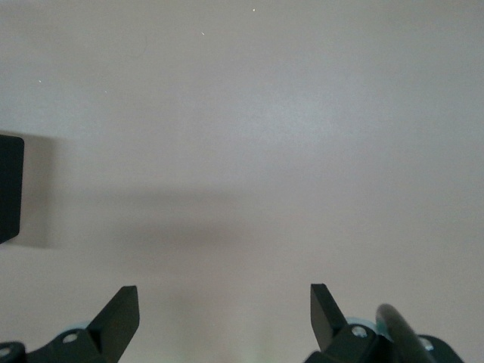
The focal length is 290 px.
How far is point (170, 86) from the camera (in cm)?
62.5
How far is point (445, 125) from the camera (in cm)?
62.6
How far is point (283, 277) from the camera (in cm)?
66.9
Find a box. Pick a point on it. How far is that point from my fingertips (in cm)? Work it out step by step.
Where the fingertips would meet: pixel (224, 289), depth ~ 16.4 cm
Box: pixel (9, 184), depth ~ 60.4 cm
Forward = object depth - fingertip depth = 60.4 - 16.4 = 44.0 cm
Right of the fingertips ~ -47.8 cm
Down from the fingertips ~ -5.5 cm
Distance = sqrt(forward**2 + right**2 + down**2) = sqrt(44.0**2 + (-47.8)**2 + (-5.5)**2) = 65.2 cm
